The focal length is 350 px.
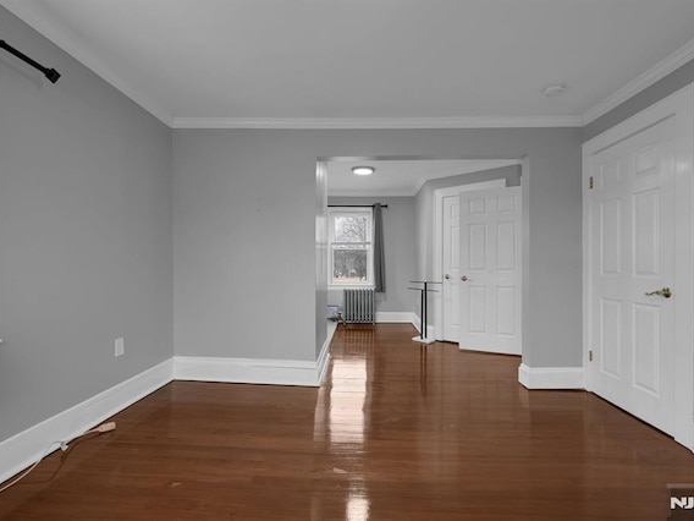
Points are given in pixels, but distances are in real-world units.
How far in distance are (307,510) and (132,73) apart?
3.04 m

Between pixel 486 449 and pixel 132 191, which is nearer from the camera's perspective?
pixel 486 449

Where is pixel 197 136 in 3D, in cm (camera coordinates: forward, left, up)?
(337, 142, 118)

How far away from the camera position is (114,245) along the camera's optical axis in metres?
2.64

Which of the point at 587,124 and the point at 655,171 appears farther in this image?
the point at 587,124

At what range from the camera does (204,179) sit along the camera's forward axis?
11.1 feet

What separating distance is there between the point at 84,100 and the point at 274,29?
54.5 inches

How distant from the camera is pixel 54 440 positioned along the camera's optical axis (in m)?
2.13

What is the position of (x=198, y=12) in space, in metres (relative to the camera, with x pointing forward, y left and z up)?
(1.93, 0.81, 1.35)

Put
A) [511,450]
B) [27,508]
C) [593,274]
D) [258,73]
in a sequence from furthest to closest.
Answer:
[593,274] > [258,73] > [511,450] > [27,508]

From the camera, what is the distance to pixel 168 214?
10.9 feet

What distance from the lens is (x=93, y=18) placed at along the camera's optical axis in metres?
2.02

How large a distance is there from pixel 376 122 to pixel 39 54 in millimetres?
2365

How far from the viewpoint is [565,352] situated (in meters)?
3.17

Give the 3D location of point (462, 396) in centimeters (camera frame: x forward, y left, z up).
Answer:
(300, -99, -117)

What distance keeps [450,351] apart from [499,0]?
3.79 m

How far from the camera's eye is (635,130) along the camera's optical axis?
256 centimetres

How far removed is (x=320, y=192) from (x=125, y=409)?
2.55 m

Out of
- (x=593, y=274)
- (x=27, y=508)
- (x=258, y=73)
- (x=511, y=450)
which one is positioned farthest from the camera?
(x=593, y=274)

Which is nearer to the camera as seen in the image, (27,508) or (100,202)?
(27,508)

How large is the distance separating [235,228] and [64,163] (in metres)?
1.37

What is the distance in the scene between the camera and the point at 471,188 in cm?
485

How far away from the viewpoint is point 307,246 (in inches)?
131
